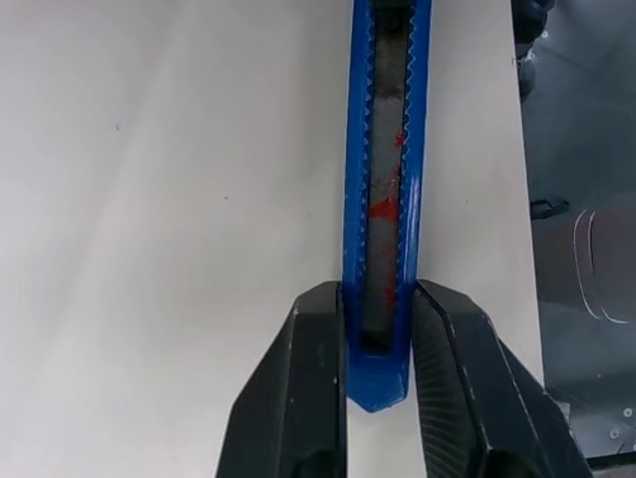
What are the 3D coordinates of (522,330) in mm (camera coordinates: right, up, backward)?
(44, -19, -104)

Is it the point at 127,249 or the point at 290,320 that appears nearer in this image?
the point at 290,320

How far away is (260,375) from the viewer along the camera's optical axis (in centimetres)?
7.1

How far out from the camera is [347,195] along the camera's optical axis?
0.318ft

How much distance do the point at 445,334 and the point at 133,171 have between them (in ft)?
0.251

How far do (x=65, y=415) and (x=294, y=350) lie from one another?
0.077 metres

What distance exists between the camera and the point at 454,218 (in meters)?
0.104

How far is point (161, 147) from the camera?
0.364 ft

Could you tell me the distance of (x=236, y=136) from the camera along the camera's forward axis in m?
0.108

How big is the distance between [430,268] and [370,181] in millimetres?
23

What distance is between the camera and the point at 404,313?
0.096m

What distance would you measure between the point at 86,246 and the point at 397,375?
74 mm

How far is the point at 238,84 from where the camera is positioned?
0.353ft

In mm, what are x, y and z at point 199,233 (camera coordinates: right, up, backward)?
(-25, 1, -110)

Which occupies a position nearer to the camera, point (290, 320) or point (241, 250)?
point (290, 320)

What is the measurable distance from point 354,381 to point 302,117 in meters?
0.055

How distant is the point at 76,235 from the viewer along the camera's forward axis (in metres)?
0.115

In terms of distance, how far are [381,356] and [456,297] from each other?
22mm

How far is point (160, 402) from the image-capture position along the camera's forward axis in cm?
11.3

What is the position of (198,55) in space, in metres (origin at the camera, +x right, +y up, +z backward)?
(-0.025, 0.039, -0.109)
